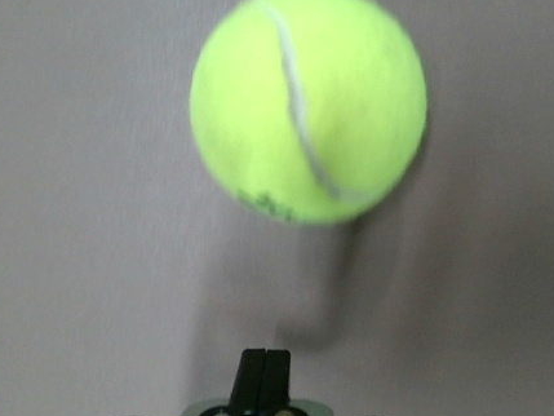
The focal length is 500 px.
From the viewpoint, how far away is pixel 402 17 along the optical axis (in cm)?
15.1

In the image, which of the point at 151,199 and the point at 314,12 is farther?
the point at 151,199

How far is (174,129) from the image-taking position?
6.44 inches

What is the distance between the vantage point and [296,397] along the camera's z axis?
172 millimetres

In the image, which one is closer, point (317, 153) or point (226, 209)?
point (317, 153)

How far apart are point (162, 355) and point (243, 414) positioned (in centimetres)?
6.0

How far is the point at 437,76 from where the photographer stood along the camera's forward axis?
0.502ft

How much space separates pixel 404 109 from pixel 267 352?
86 mm

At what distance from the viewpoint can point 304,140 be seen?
13.7 cm

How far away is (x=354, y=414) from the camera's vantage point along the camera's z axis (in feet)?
0.560

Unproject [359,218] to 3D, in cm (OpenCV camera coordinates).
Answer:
(2.7, 0.3, 16.2)

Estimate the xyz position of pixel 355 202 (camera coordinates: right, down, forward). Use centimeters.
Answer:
(2.3, -0.2, 14.6)

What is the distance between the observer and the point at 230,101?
0.141m

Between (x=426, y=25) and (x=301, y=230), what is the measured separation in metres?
0.076

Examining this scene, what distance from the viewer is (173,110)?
0.163 metres

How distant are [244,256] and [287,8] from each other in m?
0.079

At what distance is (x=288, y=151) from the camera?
13.8 centimetres

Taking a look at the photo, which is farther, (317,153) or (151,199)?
(151,199)

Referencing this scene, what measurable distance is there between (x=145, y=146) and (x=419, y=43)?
9.4 cm

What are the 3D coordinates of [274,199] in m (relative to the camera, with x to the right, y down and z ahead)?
(-0.001, -0.002, 0.143)
